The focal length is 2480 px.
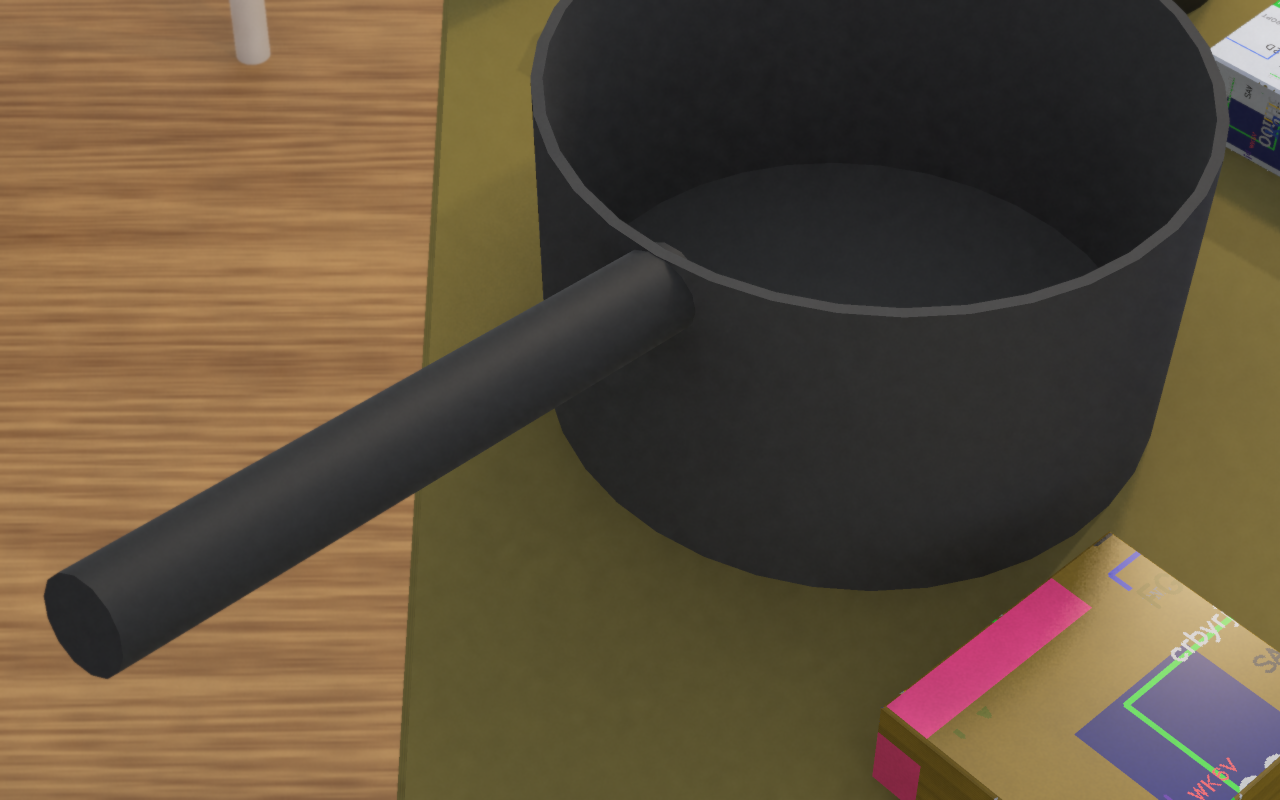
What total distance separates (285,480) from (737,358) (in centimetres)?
12.9

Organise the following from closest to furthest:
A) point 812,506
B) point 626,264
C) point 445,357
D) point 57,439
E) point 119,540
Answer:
point 119,540, point 445,357, point 626,264, point 812,506, point 57,439

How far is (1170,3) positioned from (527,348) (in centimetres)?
21.0

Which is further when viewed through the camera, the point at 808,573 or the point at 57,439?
the point at 57,439

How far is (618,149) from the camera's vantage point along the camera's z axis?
684 mm

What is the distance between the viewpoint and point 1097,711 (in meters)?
0.555

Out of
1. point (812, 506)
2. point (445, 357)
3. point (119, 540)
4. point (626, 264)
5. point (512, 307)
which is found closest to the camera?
point (119, 540)

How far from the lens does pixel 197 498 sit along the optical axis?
47.3 centimetres

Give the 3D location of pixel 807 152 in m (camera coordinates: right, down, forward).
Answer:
(0.049, -0.072, 0.723)

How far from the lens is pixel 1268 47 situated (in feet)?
2.389

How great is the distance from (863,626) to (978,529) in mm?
37

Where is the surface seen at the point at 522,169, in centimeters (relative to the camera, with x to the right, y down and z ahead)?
(-3.5, -6.8, 72.9)

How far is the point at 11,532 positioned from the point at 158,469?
10.9cm

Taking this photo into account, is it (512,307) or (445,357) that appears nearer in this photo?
(445,357)

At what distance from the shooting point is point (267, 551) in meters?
0.473

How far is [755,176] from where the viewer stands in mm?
722

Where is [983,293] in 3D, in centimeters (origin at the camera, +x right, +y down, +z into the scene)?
(9.5, -3.0, 68.7)

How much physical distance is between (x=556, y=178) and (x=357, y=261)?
131.6 centimetres

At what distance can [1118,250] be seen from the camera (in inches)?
26.88

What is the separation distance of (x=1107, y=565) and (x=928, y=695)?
0.060 meters

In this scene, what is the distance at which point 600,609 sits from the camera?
0.610 meters

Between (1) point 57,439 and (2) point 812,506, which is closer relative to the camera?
(2) point 812,506

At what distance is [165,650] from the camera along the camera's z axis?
1.613 m
